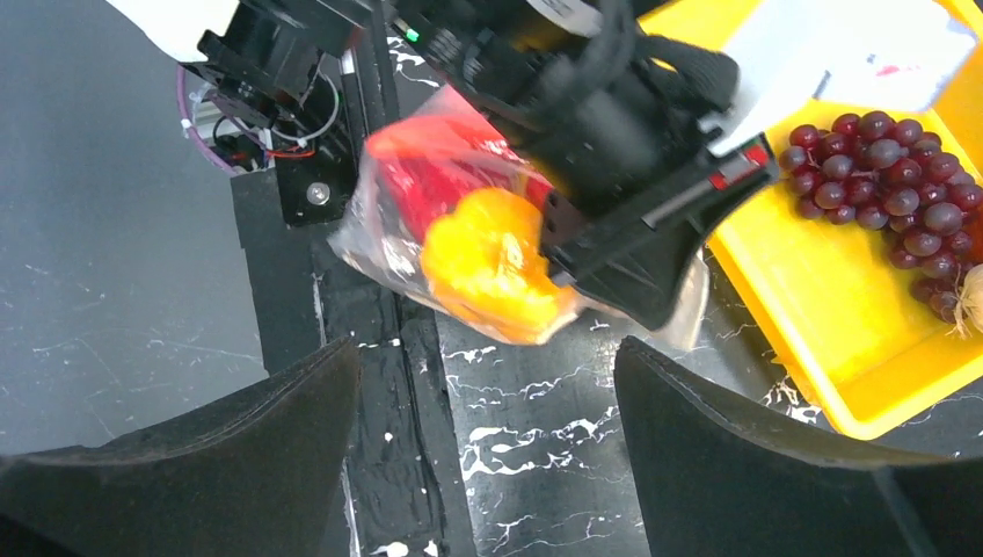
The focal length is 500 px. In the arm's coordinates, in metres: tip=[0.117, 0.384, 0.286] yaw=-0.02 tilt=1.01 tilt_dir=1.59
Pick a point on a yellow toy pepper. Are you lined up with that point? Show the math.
Yellow toy pepper: pixel (493, 287)
Spot straight below the gripper: (504, 350)
Gap right in the picture ~ -0.003 m
Gap up in the picture ~ 0.032 m
Picture right, in the arm's axes = (cos(yaw), sin(yaw)) = (cos(-0.02), sin(-0.02)) = (1.000, -0.020)
Picture up, in the arm's axes = (-sin(yaw), cos(yaw)) = (0.020, 1.000)
Move = gap right * picture right + gap up * picture up = -0.003 * (1.000, -0.020) + 0.032 * (0.020, 1.000) = (-0.002, 0.032) m
New position = tip + move = (0.117, 0.384) + (-0.002, 0.032) = (0.115, 0.416) m
Distance to move = sqrt((-0.002)**2 + 0.032**2) = 0.032 m
Lined up (within 0.02 m)? 0.032 >= 0.02, so no
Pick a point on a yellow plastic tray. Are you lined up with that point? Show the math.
Yellow plastic tray: pixel (875, 360)
Spot straight below the gripper: (504, 350)
Gap right in the picture ~ 0.296 m
Gap up in the picture ~ -0.010 m
Picture right, in the arm's axes = (cos(yaw), sin(yaw)) = (cos(-0.02), sin(-0.02)) = (1.000, -0.020)
Picture up, in the arm's axes = (-sin(yaw), cos(yaw)) = (0.020, 1.000)
Move = gap right * picture right + gap up * picture up = 0.296 * (1.000, -0.020) + (-0.010) * (0.020, 1.000) = (0.296, -0.016) m
New position = tip + move = (0.117, 0.384) + (0.296, -0.016) = (0.413, 0.368) m
Distance to move = sqrt(0.296**2 + (-0.016)**2) = 0.296 m
Lined up (within 0.02 m)? 0.296 >= 0.02, so no
